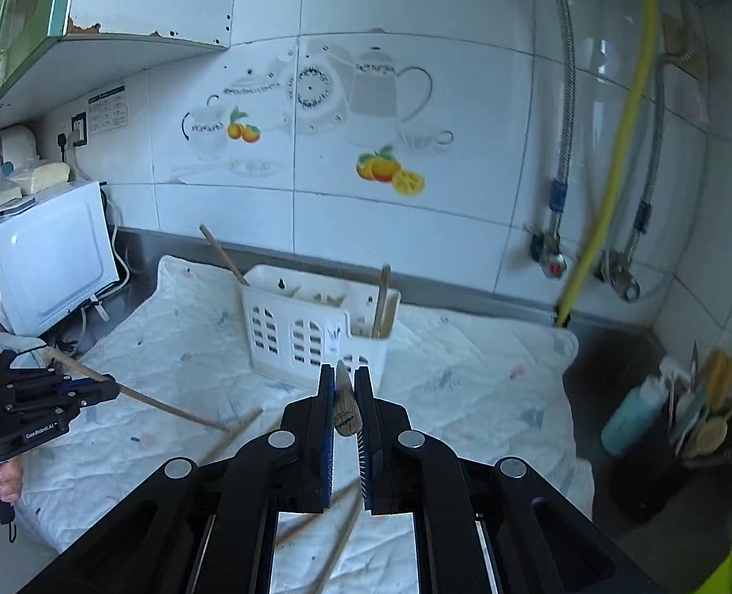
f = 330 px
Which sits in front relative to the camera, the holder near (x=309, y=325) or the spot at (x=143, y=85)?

holder near (x=309, y=325)

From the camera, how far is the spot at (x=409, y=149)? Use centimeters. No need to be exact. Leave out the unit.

42

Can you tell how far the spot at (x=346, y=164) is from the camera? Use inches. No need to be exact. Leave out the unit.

18

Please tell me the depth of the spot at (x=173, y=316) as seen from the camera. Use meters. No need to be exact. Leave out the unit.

0.54

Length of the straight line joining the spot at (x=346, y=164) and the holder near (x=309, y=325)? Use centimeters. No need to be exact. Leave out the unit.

24

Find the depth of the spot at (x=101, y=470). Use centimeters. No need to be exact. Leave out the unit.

26

